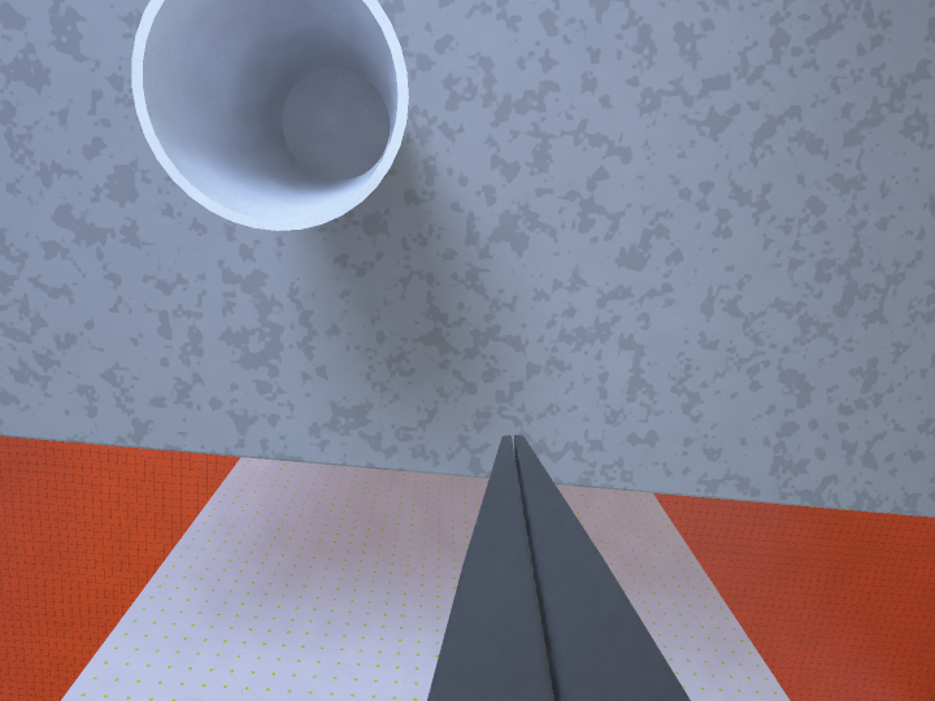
The gripper's remaining advance to be level with the spot at column 513, row 172 is 0.163 metres.
The gripper's remaining advance to be level with the cup is 0.143 metres.
The gripper's remaining advance to be level with the spot at column 847, row 497 is 0.162 metres.
